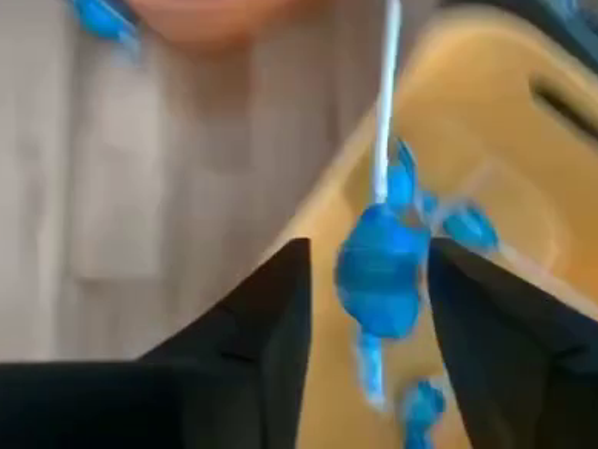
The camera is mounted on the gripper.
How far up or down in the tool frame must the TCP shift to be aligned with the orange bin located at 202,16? up 4.5 cm
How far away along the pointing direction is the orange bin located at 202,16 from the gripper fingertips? 9.2 cm
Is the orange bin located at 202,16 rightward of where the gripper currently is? no
